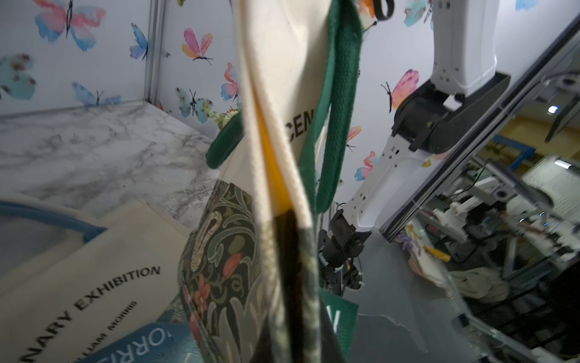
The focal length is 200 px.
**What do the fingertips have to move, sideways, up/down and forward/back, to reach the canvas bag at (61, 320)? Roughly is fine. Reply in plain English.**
It needs 28 centimeters to the left, 16 centimeters down and 8 centimeters forward.

